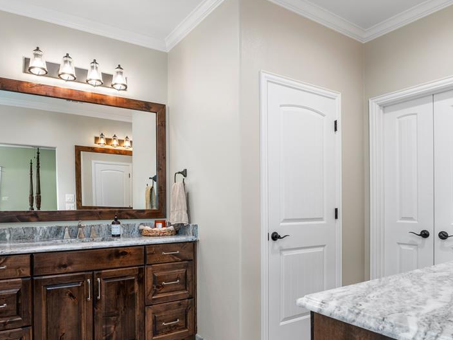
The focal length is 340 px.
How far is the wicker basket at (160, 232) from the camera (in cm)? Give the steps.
Opposite edges: (140, 232), (175, 232)
Real size ≈ 30.3 cm
Size in pixels = 175 - 140 = 35 px
Depth = focal length × real size / size in pixels = 340 × 30.3 / 35 = 294.3 cm
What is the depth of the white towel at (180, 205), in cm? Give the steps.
Opposite edges: (175, 182), (179, 224)
Real size ≈ 36.2 cm
Size in pixels = √((179 - 175)² + (224 - 182)²) = 42 px
Depth = focal length × real size / size in pixels = 340 × 36.2 / 42 = 293.0 cm
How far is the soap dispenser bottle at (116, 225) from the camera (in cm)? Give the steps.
Opposite edges: (116, 214), (116, 237)
Real size ≈ 19.7 cm
Size in pixels = 237 - 214 = 23 px
Depth = focal length × real size / size in pixels = 340 × 19.7 / 23 = 291.2 cm
